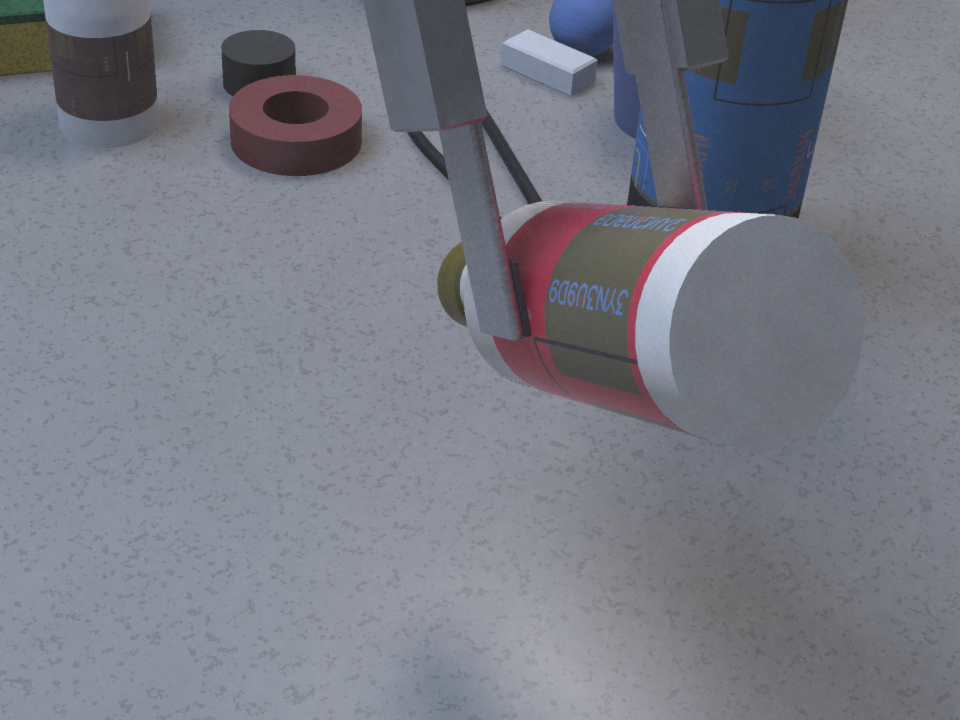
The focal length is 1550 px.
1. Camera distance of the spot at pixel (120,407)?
603 mm.
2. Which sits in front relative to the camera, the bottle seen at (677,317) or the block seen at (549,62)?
The bottle.
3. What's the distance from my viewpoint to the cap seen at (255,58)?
783 mm.
